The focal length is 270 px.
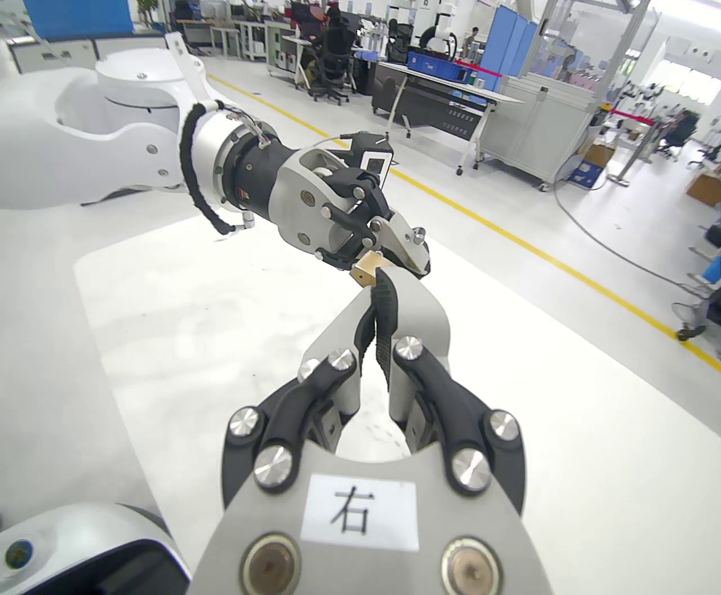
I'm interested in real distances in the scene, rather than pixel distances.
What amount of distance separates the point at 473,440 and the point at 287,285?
42.7 centimetres

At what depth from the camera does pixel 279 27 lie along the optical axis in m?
4.32

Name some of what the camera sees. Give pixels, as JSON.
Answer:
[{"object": "brass padlock", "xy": [369, 272]}]

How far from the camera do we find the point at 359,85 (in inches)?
193.97

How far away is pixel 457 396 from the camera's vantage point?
7.4cm

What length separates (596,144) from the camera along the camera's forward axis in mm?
3022

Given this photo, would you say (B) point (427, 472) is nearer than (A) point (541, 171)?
Yes

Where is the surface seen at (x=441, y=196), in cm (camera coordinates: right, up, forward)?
(70.3, 80.5, 241.1)

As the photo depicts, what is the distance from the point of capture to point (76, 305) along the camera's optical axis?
113.8cm

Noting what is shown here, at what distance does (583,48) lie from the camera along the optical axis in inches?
90.08

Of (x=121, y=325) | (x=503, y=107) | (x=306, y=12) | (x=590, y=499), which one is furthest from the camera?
(x=306, y=12)

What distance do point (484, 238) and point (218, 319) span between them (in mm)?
2006

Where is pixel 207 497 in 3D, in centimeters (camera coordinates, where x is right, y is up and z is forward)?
(-16.0, -21.5, 25.8)

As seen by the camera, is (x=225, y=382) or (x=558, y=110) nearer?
(x=225, y=382)

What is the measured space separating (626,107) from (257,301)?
22.685 ft

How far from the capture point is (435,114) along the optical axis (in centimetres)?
302.2

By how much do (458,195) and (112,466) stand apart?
2.78 m

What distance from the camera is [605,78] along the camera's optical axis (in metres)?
2.17
